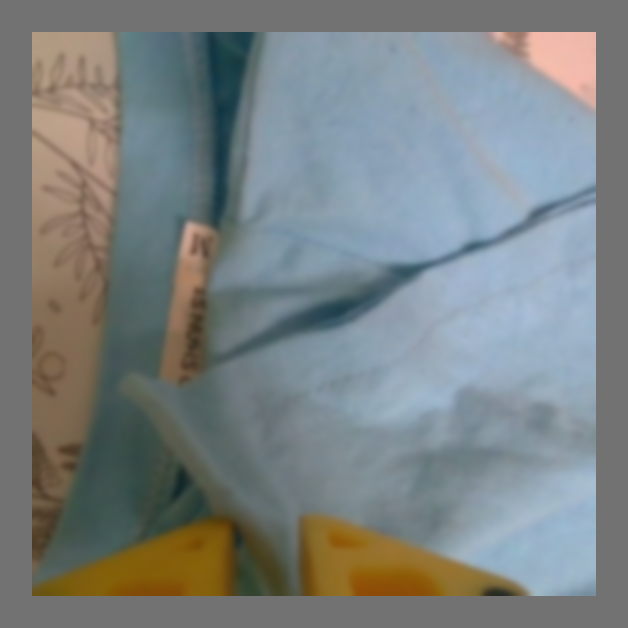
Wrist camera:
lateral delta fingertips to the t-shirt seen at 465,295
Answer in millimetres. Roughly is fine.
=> Right 52 mm
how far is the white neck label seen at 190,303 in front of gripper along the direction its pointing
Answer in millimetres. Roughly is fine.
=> Around 50 mm
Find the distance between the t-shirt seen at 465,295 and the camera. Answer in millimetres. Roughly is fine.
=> Around 133 mm
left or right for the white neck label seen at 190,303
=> Left
